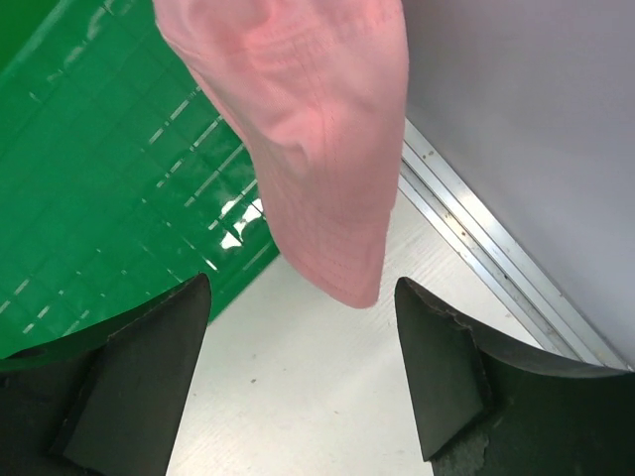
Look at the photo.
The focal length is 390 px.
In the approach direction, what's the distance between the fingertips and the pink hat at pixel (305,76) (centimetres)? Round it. 6
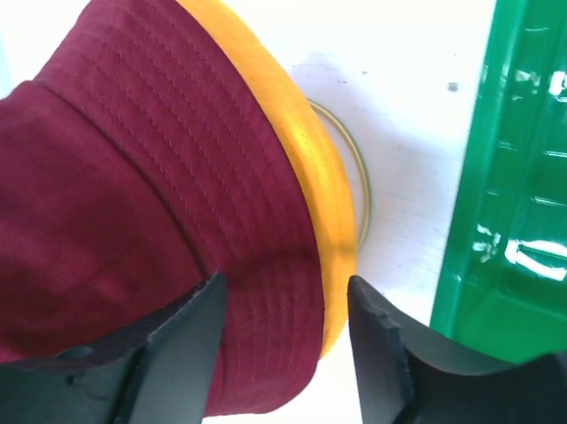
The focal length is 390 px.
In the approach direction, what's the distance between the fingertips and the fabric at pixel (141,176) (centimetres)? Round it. 3
